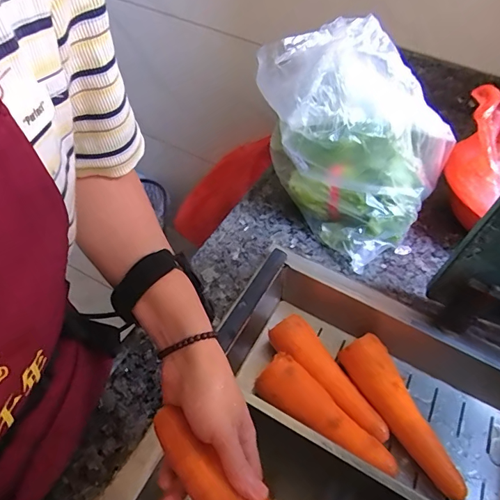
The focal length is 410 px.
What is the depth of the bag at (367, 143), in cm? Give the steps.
Endpoints: (264, 45), (398, 246)
True size: about 30.2 cm
Size in pixels = sqrt((398 - 264)^2 + (246 - 45)^2) = 242 px
Distance = focal length * true size / size in pixels = 410 * 30.2 / 242 = 51.2 cm
